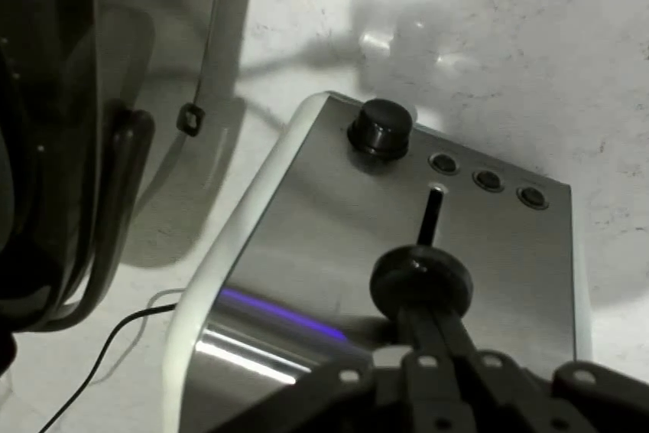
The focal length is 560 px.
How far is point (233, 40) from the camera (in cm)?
30.5
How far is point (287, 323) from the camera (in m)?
0.194
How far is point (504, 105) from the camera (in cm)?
28.8
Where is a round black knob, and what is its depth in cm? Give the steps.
Pixel: (378, 132)
Endpoints: (372, 155), (390, 101)
Apparent span = sqrt((390 - 372)^2 + (155 - 101)^2) = 57 px
True span: about 2.7 cm
Distance = focal length * true span / apparent span = 560 * 2.7 / 57 = 26.5 cm
